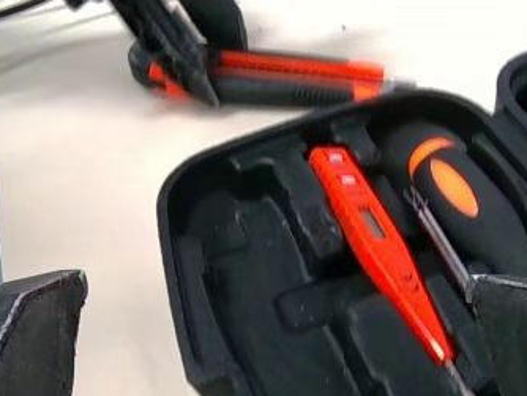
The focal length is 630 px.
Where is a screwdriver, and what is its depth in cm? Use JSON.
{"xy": [373, 235], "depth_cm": 22.8}
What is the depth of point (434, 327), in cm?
20.4
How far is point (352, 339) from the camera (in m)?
0.204
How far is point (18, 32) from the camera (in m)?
0.398
